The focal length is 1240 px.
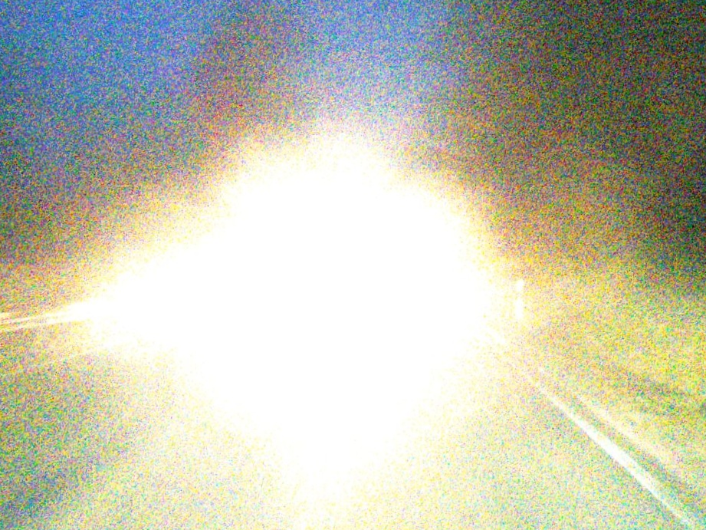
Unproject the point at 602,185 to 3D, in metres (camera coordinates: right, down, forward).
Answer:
(8.18, -2.47, 40.36)

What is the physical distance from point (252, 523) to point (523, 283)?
839 inches

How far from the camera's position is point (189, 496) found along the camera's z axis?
26.1 ft

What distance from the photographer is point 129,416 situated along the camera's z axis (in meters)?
11.9

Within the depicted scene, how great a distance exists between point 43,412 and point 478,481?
220 inches

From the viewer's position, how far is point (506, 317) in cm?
2813

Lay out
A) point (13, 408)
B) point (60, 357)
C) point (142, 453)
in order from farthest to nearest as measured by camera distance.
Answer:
point (60, 357), point (13, 408), point (142, 453)

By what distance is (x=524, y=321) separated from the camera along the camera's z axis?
27502 mm

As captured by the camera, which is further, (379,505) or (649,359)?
(649,359)

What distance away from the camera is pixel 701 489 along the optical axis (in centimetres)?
809

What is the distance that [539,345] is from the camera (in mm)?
19688

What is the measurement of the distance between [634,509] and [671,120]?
2148 centimetres

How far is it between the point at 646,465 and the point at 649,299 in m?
13.3

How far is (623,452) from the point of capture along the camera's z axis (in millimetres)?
9868

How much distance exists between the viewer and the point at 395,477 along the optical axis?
8.71 m

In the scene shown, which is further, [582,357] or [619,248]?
[619,248]

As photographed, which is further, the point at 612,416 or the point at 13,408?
the point at 13,408

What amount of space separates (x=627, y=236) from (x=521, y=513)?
32098mm

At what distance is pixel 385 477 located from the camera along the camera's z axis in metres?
8.62

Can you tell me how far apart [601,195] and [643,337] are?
2423 cm

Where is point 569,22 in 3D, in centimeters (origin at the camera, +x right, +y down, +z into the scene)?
(557, -592, 3153)

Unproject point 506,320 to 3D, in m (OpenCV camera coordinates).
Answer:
(3.49, 1.22, 27.97)

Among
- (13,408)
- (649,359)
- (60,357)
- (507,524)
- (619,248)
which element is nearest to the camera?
(507,524)
